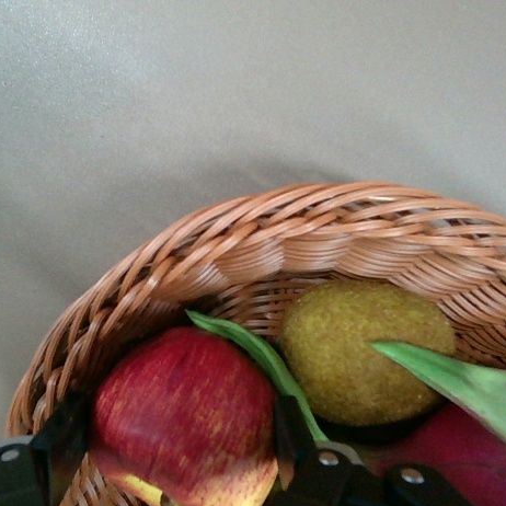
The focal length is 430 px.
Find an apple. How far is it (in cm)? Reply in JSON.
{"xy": [181, 438], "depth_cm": 11.9}
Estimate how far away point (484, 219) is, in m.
0.14
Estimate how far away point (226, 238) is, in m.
0.14
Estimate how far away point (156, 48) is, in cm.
18.9
